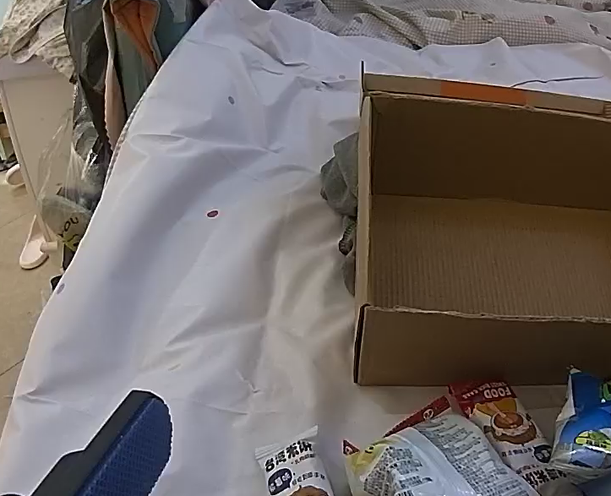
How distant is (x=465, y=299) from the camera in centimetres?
37.0

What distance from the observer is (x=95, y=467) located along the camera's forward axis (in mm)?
82

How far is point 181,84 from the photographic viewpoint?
0.54 metres

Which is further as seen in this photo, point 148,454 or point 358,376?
point 358,376

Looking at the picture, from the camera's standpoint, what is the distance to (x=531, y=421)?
27.7 cm

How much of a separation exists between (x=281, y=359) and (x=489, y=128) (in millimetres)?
229

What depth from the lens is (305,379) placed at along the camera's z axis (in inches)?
13.10

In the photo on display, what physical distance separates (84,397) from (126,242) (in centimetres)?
13.6

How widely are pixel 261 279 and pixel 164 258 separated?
0.287 feet

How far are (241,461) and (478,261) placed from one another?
0.23 meters

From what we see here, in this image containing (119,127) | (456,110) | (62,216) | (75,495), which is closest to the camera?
(75,495)

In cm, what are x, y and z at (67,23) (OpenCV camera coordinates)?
(-39.9, -35.6, 72.7)

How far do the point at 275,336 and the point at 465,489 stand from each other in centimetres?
18.6

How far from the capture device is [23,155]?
90.6cm

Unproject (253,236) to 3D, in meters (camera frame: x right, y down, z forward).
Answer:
(-0.045, -0.010, 0.445)

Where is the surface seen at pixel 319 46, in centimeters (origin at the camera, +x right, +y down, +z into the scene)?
(1.6, -31.6, 78.0)

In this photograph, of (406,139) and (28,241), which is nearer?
(406,139)

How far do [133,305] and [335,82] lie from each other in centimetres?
44.4

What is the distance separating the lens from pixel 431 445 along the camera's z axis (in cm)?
24.3

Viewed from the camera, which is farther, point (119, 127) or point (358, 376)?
point (119, 127)

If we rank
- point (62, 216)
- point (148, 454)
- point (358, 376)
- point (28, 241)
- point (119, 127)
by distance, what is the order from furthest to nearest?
1. point (28, 241)
2. point (62, 216)
3. point (119, 127)
4. point (358, 376)
5. point (148, 454)

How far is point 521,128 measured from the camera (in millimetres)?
366

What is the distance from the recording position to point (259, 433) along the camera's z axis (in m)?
0.30
